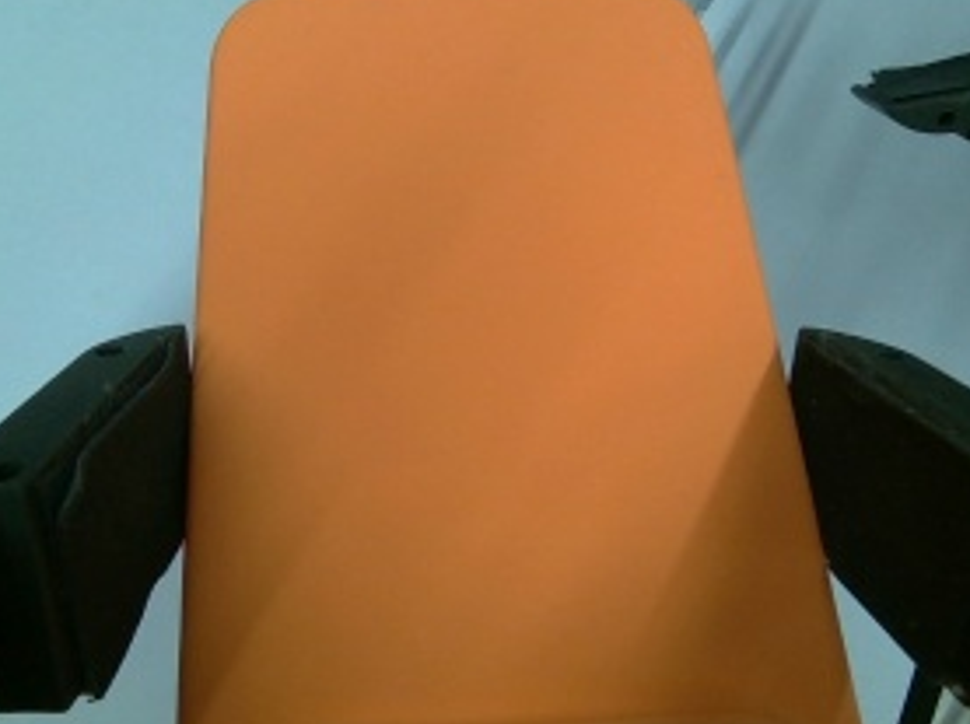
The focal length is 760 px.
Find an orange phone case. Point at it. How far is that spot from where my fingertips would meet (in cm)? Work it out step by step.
Where the fingertips would meet: at (508, 384), depth ≈ 11.2 cm
Orange phone case: at (509, 603), depth ≈ 8.0 cm
Ahead = object depth - fingertip depth = 8.0 - 11.2 = -3.2 cm
Right of the fingertips ≈ -0.3 cm
Down from the fingertips ≈ 2.2 cm
Straight-line distance = √(ahead² + right² + down²) = √((-3.2)² + (-0.3)² + 2.2²) = 3.9 cm
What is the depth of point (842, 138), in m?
0.28
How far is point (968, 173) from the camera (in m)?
0.28
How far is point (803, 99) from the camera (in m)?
0.29
